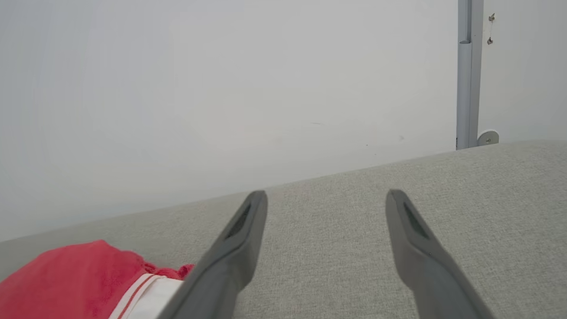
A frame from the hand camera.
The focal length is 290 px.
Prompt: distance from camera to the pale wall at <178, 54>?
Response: The distance between the lens and the pale wall at <178, 54> is 18.7 inches.

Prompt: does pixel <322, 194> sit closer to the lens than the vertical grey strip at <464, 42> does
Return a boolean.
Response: True

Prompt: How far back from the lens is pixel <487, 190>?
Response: The camera is separated from pixel <487, 190> by 11.3 inches.

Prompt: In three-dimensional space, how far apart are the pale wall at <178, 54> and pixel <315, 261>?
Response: The vector from the pale wall at <178, 54> to pixel <315, 261> has a length of 15.1 inches.

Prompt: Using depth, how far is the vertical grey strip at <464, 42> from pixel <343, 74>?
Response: A string stretched from the vertical grey strip at <464, 42> to pixel <343, 74> would measure 9.0 inches.

